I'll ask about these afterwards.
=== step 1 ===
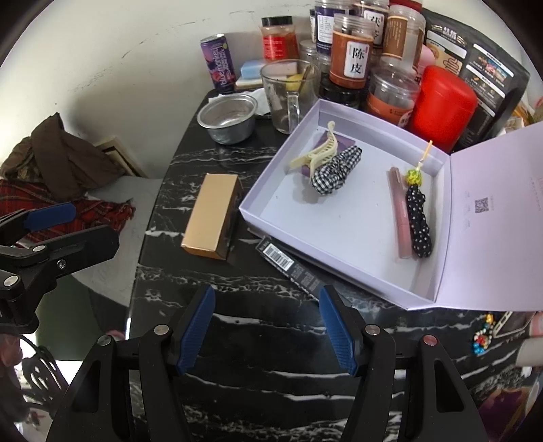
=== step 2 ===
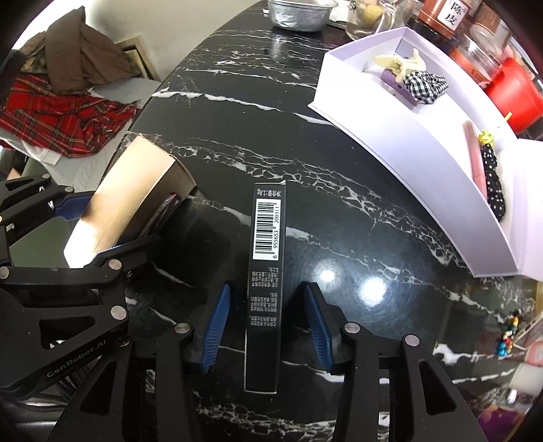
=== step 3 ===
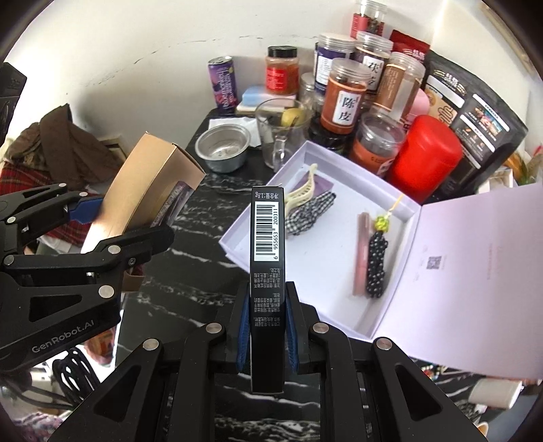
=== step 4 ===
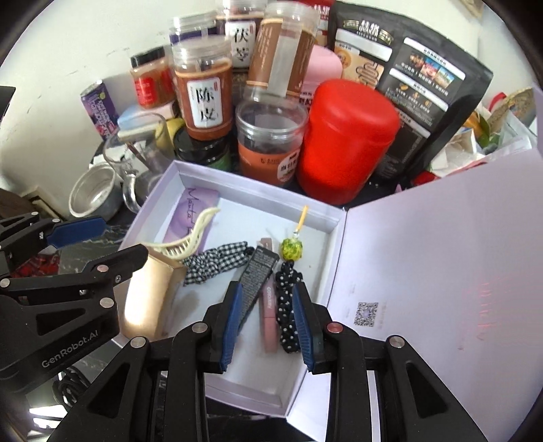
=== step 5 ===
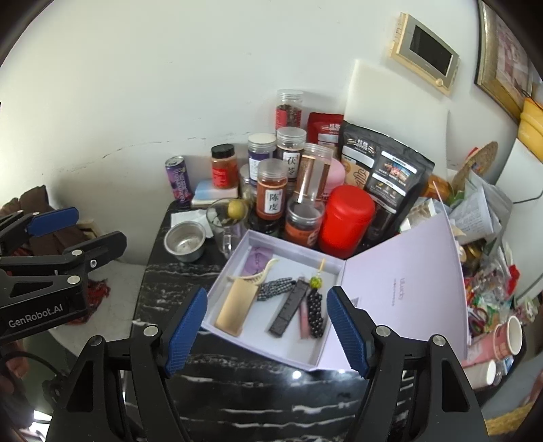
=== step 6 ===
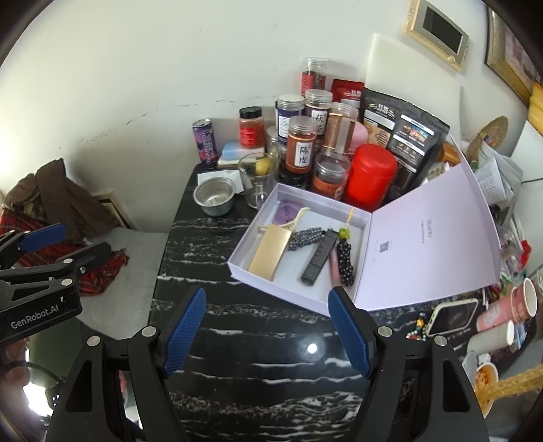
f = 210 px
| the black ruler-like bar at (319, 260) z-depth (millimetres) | 376 |
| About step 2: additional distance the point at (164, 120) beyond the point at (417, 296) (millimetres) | 29 |
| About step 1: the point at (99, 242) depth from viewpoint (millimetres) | 81 |
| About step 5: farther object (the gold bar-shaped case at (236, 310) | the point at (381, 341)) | gold bar-shaped case at (236, 310) |
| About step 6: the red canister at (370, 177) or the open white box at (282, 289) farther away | red canister |
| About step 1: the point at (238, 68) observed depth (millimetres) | 378 |
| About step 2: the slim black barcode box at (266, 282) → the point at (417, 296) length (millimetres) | 117 |
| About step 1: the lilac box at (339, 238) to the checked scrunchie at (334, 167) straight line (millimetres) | 85 |
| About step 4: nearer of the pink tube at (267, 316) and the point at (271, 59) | point at (271, 59) |
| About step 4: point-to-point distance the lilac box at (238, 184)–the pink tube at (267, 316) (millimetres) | 152 |
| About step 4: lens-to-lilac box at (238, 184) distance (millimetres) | 242 |
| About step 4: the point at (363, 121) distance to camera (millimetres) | 160 |
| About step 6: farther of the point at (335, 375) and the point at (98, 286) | point at (98, 286) |
